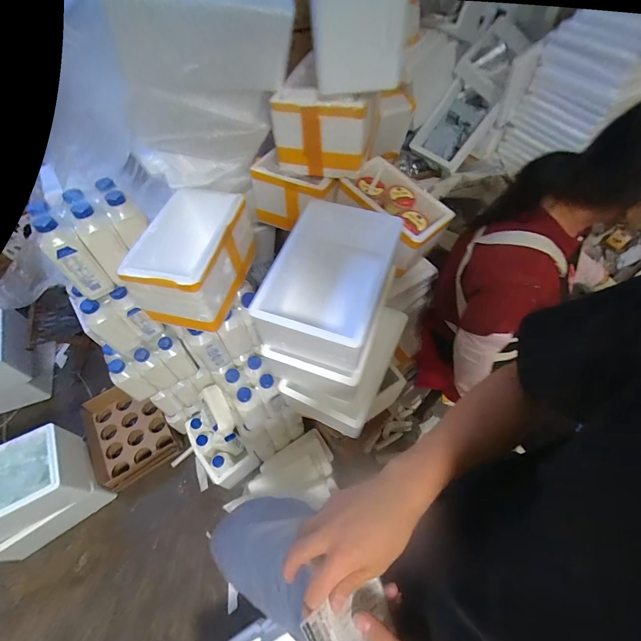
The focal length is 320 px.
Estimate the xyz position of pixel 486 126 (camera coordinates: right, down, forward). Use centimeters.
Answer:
(66.5, -77.7, 127.9)

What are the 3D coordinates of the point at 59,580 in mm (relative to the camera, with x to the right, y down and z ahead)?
(-885, 882, 1087)

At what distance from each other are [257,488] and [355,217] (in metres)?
1.00

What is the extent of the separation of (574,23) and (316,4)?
69.9cm

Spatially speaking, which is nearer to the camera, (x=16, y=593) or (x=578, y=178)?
(x=578, y=178)

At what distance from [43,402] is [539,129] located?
7.421ft

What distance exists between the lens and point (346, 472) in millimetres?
1252

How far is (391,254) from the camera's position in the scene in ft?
2.61

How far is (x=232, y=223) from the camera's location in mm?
692

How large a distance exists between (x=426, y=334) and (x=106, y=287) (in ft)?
3.44

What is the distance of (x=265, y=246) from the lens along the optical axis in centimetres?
121.3

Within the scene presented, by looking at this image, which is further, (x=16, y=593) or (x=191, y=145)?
(x=16, y=593)

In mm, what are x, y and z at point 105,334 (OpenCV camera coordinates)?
(-566, 36, 841)

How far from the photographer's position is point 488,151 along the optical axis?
129.1cm

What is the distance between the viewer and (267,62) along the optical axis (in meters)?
0.70

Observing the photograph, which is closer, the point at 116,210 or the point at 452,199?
the point at 116,210

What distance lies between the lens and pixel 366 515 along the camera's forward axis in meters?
0.33

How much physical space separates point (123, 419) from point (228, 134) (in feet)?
3.95

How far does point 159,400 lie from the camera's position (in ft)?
3.65

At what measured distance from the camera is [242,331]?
0.89m

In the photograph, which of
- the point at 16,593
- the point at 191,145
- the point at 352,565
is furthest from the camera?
the point at 16,593

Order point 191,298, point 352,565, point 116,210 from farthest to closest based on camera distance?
point 116,210 > point 191,298 > point 352,565

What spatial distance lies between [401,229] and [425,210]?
0.428 feet
